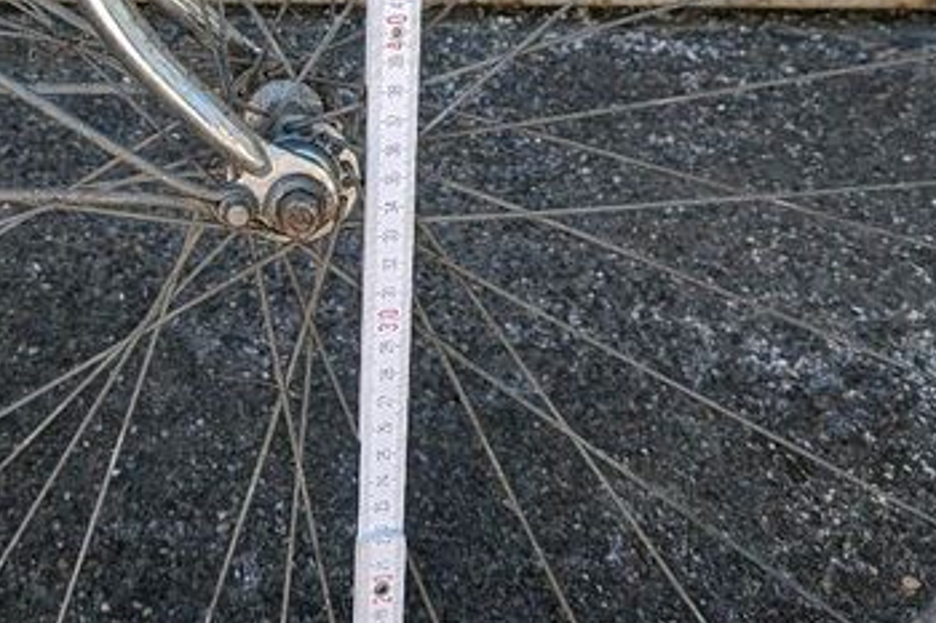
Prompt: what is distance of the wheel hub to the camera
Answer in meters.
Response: 0.843 m

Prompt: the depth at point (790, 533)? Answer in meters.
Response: 1.143 m

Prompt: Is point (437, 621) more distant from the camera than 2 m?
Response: no

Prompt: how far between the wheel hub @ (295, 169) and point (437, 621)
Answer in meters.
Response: 0.312 m

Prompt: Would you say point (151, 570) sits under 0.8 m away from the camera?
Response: no

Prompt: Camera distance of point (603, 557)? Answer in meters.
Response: 1.132 m

